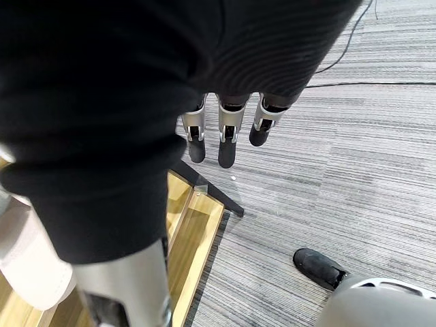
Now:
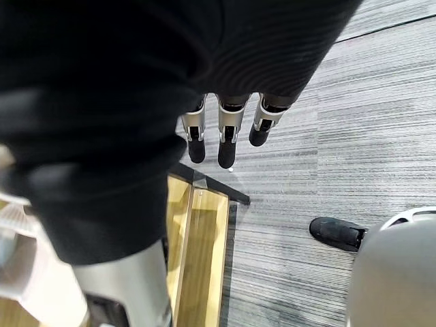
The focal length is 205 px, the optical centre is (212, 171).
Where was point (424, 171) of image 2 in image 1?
[416, 231]
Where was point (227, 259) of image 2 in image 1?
[207, 264]
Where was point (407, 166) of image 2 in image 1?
[401, 222]
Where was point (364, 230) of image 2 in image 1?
[344, 273]
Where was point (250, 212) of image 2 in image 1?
[240, 225]
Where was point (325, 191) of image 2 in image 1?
[318, 224]
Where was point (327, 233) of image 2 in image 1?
[309, 265]
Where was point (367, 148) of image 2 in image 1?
[369, 195]
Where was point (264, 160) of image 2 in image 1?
[267, 178]
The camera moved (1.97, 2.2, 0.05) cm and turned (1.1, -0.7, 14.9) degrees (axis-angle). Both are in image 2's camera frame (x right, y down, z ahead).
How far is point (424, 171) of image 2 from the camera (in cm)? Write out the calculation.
Match in image 1: (416, 231)
Lens distortion: small
Without the rotation = (416, 231) rotated by (-1.1, 0.7, -14.9) degrees = (431, 180)
Parallax in y = 180 - 171 = 9 px, too small to triangulate
Depth ≈ 45.2 cm
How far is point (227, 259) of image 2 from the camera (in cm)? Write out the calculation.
Match in image 1: (207, 264)
Lens distortion: small
Without the rotation = (207, 264) rotated by (-1.1, 0.7, -14.9) degrees = (234, 267)
Parallax in y = 267 - 259 = 8 px, too small to triangulate
Depth ≈ 62.2 cm
